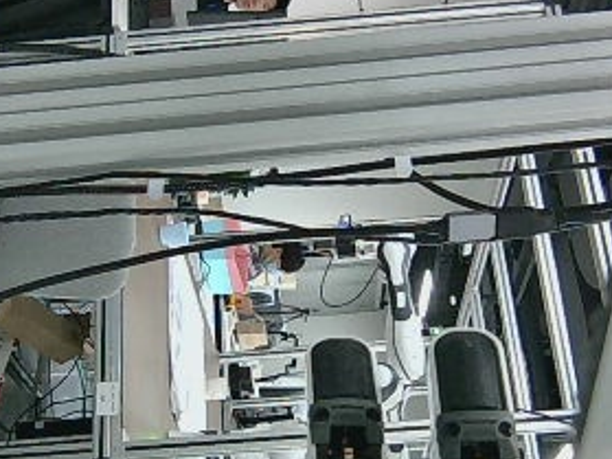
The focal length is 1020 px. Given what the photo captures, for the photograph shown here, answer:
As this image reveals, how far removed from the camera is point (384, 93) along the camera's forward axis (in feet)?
1.727

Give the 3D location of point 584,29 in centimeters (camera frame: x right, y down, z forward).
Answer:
(14.2, -10.1, 53.7)

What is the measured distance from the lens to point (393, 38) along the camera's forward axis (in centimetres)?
54.1

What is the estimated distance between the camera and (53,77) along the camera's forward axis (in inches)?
21.03

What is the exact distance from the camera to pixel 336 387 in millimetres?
245

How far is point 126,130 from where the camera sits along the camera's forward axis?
524 millimetres

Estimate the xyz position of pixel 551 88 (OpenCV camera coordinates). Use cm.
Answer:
(12.4, -7.0, 52.8)

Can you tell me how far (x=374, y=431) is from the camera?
242 millimetres

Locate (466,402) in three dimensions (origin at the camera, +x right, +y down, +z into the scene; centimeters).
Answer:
(4.0, 4.4, 25.7)

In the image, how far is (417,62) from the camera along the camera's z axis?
20.97 inches

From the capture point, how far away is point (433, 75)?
52.8cm

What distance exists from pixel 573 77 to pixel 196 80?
0.627ft

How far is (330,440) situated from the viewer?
236 millimetres
